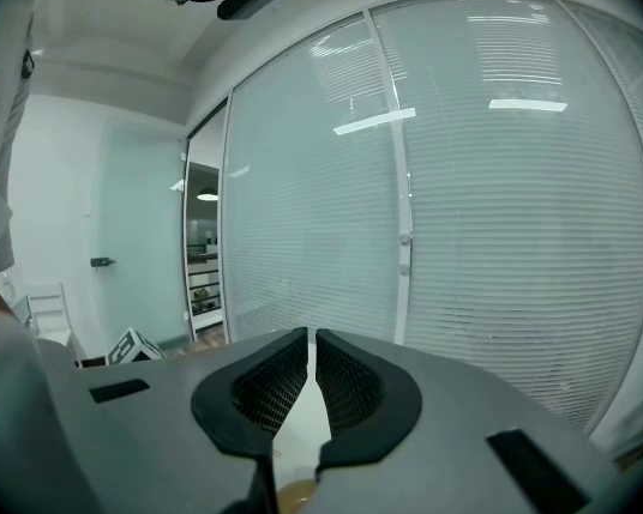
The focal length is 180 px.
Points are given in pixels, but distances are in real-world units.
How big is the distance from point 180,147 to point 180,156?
0.338 feet

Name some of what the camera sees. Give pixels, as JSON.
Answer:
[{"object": "brown bowl", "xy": [294, 490]}]

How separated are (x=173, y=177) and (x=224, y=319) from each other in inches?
62.11

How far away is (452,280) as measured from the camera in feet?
1.729

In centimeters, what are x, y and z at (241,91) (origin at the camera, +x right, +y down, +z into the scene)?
(-60.4, -126.0, 97.4)

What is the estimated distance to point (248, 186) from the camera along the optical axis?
3.214ft

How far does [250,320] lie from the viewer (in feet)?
3.556

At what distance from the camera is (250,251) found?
40.07 inches

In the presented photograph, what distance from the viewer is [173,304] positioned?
61.83 inches

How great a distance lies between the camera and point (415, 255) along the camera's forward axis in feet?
1.911

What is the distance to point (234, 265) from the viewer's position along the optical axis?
1.110 metres

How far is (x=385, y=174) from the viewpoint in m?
0.607

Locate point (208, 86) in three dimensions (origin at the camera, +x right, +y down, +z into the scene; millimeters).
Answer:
(-1164, -1740, 1179)

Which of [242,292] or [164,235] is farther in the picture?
[164,235]

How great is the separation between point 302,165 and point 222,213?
726 millimetres

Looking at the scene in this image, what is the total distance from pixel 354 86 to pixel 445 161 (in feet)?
1.716

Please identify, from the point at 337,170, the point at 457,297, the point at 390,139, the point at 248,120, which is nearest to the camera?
the point at 457,297

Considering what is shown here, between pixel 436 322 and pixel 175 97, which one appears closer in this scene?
pixel 436 322
